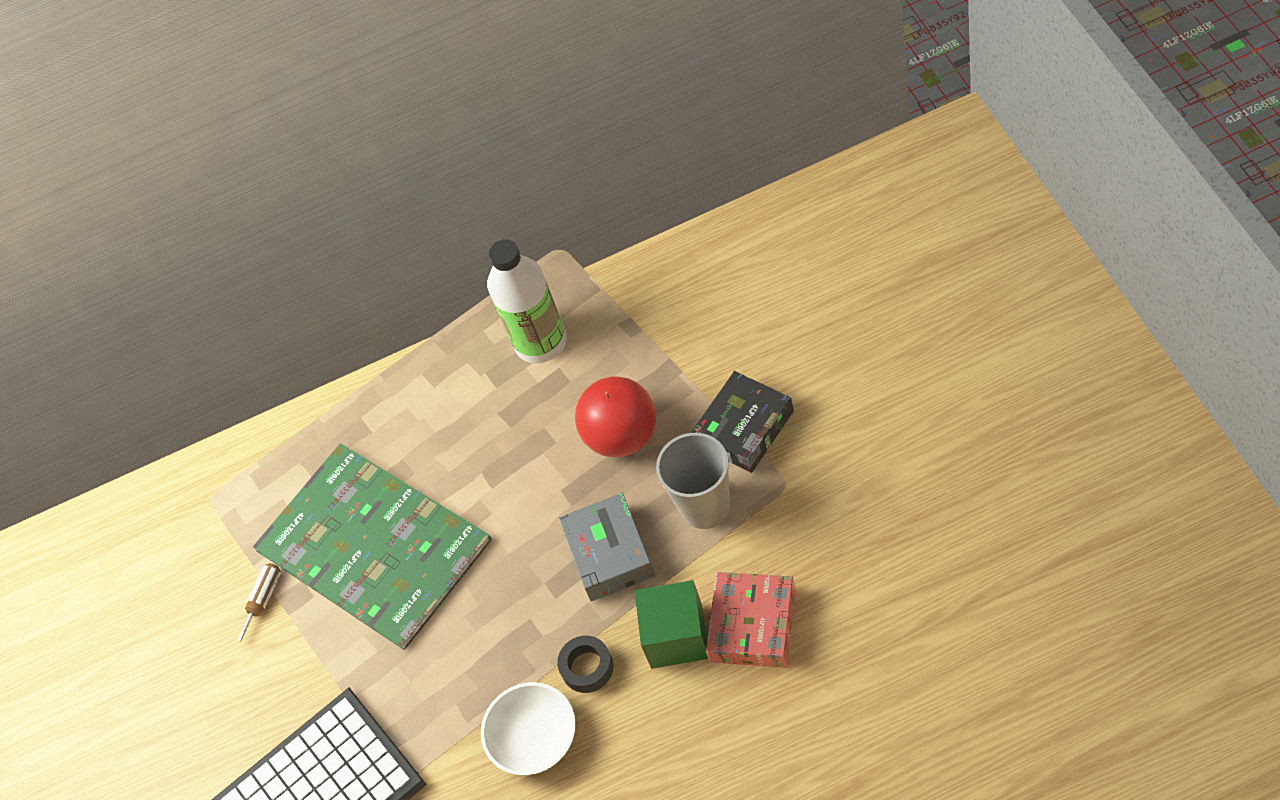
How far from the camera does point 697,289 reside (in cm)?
192.0

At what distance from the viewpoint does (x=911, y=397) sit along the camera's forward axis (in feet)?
5.924

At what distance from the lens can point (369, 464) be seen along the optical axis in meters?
1.865

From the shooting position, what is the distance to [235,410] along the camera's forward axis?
7.503ft

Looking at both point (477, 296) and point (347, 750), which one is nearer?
point (347, 750)

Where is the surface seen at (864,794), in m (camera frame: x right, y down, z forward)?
(0.203, 0.357, 1.605)

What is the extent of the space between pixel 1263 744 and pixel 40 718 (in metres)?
1.180

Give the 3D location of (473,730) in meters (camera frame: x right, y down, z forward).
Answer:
(-0.160, 0.318, 1.704)

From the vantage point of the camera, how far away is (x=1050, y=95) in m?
1.774

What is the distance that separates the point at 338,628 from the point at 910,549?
576 millimetres

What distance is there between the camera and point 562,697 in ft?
5.502

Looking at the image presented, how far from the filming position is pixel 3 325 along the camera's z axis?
2.006 meters

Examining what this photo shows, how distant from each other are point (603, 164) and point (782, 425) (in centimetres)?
53.5

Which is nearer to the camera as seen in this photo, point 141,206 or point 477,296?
point 141,206

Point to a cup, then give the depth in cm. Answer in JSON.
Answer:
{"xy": [694, 474], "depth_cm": 177.2}

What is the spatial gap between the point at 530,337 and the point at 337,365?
1.692 feet

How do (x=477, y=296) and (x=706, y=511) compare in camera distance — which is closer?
(x=706, y=511)

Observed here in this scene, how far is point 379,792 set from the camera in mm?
1669
